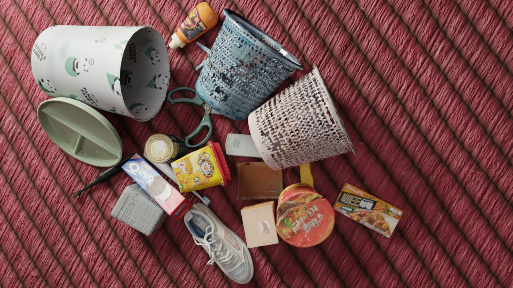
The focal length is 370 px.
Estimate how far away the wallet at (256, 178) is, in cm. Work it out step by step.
Opposite edges: (237, 180), (282, 180)
Actual size parallel to the image plane: about 11.7 cm
Size in pixels = 282 - 237 = 45 px
Depth = focal length * actual size / size in pixels = 370 * 11.7 / 45 = 96.2 cm
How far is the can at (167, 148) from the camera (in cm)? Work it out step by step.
Opposite edges: (144, 148), (187, 148)
Actual size parallel to the image plane: about 10.8 cm
Size in pixels = 187 - 144 = 43 px
Depth = focal length * actual size / size in pixels = 370 * 10.8 / 43 = 92.9 cm
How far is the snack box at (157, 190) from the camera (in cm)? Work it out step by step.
Opposite edges: (129, 159), (184, 214)
Actual size parallel to the image plane: about 19.7 cm
Size in pixels = sqrt((184 - 129)^2 + (214 - 159)^2) = 78 px
Depth = focal length * actual size / size in pixels = 370 * 19.7 / 78 = 93.4 cm
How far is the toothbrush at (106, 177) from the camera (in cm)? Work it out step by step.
Opposite edges: (73, 194), (134, 154)
Actual size parallel to the image plane: about 19.7 cm
Size in pixels = sqrt((134 - 73)^2 + (194 - 154)^2) = 73 px
Depth = focal length * actual size / size in pixels = 370 * 19.7 / 73 = 99.8 cm
